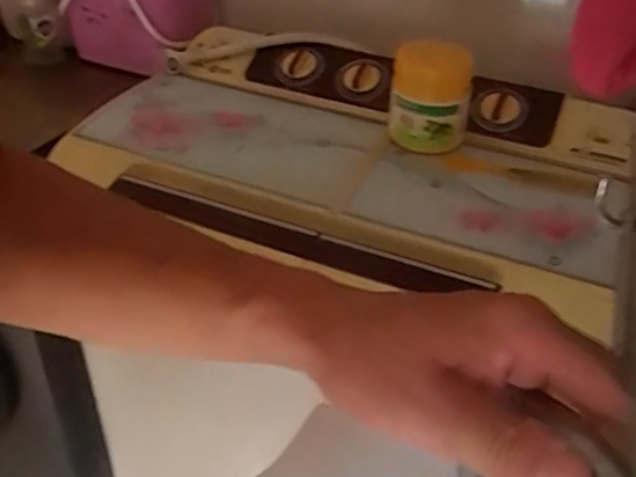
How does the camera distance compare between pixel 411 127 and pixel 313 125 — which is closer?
pixel 411 127

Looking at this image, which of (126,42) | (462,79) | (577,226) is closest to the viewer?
(577,226)

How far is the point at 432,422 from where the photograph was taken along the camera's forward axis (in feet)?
0.724

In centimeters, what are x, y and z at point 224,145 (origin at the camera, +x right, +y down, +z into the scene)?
(-13.2, -13.3, 92.6)

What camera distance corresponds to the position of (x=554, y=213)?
0.799 meters

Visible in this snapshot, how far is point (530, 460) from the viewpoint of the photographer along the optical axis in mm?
201

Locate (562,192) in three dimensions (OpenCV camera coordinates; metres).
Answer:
(0.325, -0.061, 0.840)

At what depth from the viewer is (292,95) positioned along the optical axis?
107.9cm

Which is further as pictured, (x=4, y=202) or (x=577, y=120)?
(x=577, y=120)

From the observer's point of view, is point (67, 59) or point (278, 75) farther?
point (67, 59)

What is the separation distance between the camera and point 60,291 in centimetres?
33.5

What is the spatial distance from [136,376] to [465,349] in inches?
37.86

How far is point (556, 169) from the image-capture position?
35.30 inches

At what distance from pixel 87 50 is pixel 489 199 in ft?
2.816

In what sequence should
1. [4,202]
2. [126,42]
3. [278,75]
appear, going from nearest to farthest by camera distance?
[4,202] → [278,75] → [126,42]

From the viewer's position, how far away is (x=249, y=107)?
41.67 inches

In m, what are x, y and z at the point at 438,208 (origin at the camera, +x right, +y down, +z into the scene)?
(0.159, -0.039, 0.837)

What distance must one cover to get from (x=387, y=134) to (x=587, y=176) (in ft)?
0.958

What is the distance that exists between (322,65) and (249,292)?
0.878 metres

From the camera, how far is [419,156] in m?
0.904

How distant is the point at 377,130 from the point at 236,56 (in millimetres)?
311

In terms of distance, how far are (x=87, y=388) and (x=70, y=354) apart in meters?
0.107

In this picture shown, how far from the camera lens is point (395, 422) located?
230 millimetres
